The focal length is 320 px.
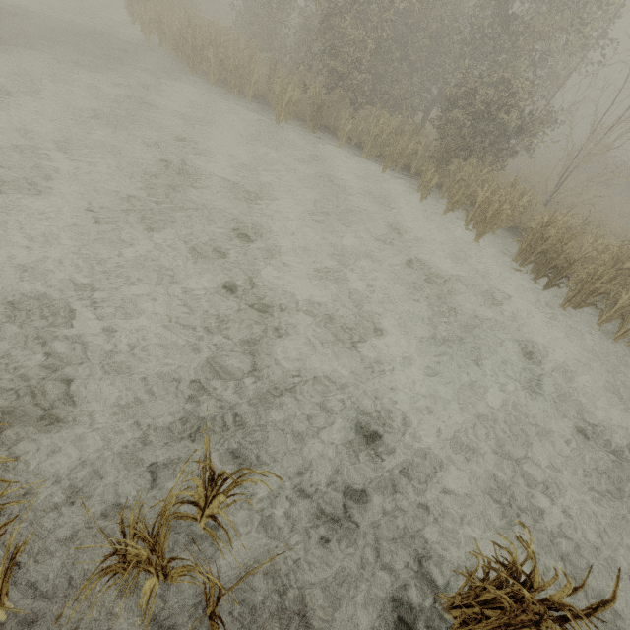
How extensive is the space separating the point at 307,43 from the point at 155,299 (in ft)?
70.0

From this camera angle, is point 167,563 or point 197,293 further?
point 197,293

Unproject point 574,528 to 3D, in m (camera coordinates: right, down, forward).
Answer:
(3.77, 3.10, 4.58)

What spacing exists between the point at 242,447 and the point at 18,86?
40.7ft

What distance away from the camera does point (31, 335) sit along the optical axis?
13.8ft

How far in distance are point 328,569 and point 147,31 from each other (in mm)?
24177

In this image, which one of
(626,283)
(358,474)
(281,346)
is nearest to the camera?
(358,474)

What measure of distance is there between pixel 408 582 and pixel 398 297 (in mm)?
5267

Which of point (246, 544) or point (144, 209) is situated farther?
point (144, 209)

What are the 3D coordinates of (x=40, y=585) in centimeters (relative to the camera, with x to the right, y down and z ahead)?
(-234, 230, 269)

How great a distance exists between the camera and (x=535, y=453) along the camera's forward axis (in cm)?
534

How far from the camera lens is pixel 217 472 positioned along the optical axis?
12.2ft

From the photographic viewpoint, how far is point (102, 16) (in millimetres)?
18906

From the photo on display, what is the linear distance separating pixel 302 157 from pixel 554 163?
32.8 meters

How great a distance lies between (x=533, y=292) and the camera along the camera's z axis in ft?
32.0

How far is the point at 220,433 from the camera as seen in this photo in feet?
13.2

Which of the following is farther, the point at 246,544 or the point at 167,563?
the point at 246,544

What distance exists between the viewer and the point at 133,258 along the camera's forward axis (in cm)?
577

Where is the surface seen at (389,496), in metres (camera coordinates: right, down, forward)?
(0.97, 2.37, 4.11)

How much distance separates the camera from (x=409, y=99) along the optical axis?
17438 mm

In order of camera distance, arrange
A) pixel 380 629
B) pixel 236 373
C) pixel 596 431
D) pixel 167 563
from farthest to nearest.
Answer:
pixel 596 431, pixel 236 373, pixel 380 629, pixel 167 563

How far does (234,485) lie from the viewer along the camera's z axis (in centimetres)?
268

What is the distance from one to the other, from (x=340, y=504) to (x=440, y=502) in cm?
146
